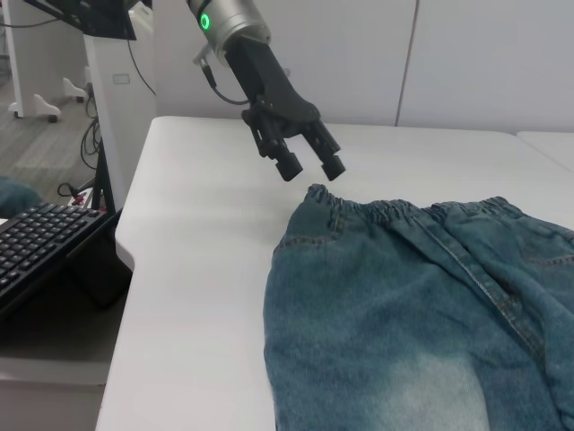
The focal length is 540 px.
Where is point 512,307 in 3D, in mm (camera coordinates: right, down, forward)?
(172, 71, 430)

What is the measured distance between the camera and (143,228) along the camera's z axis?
51.7 centimetres

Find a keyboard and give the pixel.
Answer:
(44,247)

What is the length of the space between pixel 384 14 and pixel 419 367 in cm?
58.4

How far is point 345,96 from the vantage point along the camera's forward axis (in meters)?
0.856

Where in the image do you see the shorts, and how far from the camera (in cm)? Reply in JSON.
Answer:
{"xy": [413, 305], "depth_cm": 43.3}

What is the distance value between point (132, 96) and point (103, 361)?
113.1 centimetres

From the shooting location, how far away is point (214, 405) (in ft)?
1.071

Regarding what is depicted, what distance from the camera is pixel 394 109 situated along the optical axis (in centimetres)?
87.4

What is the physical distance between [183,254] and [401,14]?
524 millimetres

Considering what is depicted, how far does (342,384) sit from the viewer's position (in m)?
0.354

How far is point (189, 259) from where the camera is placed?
0.473 meters

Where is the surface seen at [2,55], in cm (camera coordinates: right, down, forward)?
(-165.3, -91.9, 311.5)

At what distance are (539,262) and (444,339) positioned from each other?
0.164 metres

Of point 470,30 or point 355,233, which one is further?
point 470,30

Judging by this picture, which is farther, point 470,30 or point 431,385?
point 470,30

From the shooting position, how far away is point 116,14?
4.673ft

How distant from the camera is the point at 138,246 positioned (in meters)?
0.487

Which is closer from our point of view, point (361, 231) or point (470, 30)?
point (361, 231)
